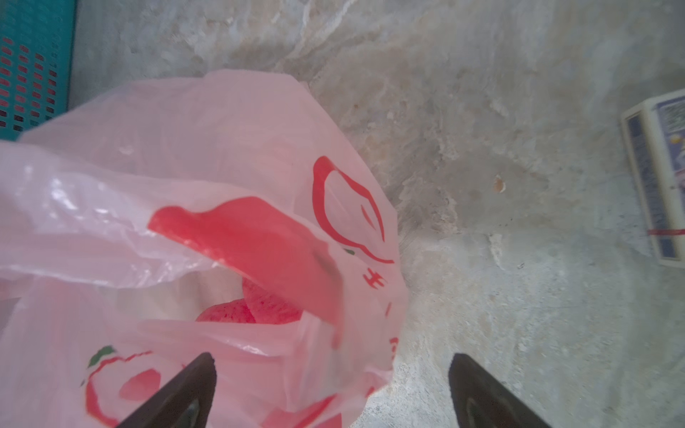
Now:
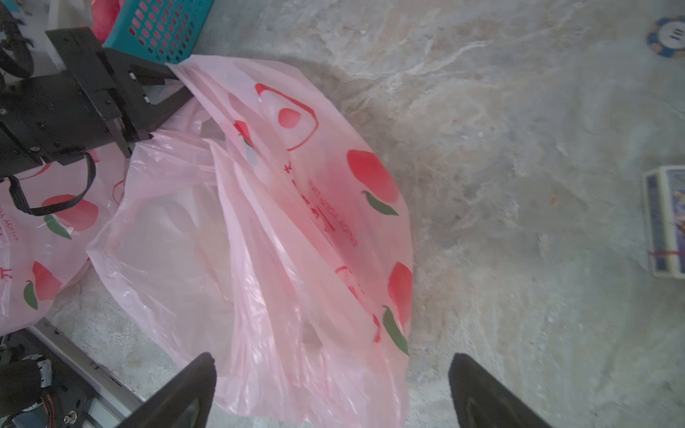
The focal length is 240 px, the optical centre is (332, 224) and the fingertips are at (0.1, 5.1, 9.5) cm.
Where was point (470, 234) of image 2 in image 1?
[401, 253]
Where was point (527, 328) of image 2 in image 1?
[494, 364]
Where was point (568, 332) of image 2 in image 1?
[549, 362]
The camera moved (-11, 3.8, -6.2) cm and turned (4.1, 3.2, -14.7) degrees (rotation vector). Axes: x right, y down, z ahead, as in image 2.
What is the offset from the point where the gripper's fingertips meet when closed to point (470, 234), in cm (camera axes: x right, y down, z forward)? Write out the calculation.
Match in image 1: (401, 253)
Lens distortion: small
With the camera's turn undone = (401, 253) rotated by (-4.1, -3.2, 14.7) degrees = (376, 285)
Shift in x = 376 − 470 = -94 px
Pixels from centre = 376 − 332 = 44 px
Depth = (focal length × move right − pixels from centre × move ahead) ÷ shift = (240 × (-11) − 44 × (-6.2)) ÷ (-94) = (-2640 − (-272.8)) ÷ (-94) = -2367.2 ÷ (-94) = 25.2 cm
Right of the camera ≈ 14.5 cm
Down from the camera ≈ 0.9 cm
From the fingertips = (right, down, depth) − fingertips = (14.5, 0.9, 25.2) − (0.1, 5.1, 9.5) = (14.4, -4.2, 15.7) cm
Would closing now pinch that exact spot? no
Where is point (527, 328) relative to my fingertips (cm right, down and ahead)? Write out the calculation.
Match in image 1: (494, 364)
Lens distortion: small
With the camera's turn undone = (494, 364) rotated by (-4.1, -3.2, 14.7) degrees = (440, 419)
Shift in y = 419 − 328 = 91 px
Pixels from centre = 419 − 224 = 195 px
Depth = (focal length × move down − pixels from centre × move ahead) ÷ shift = (240 × 3.8 − 195 × (-6.2)) ÷ 91 = (912 − (-1209)) ÷ 91 = 2121 ÷ 91 = 23.3 cm
Right of the camera ≈ 19.0 cm
Down from the camera ≈ 9.4 cm
From the fingertips = (right, down, depth) − fingertips = (19.0, 9.4, 23.3) − (0.1, 5.1, 9.5) = (18.9, 4.3, 13.8) cm
Would closing now pinch that exact spot? no
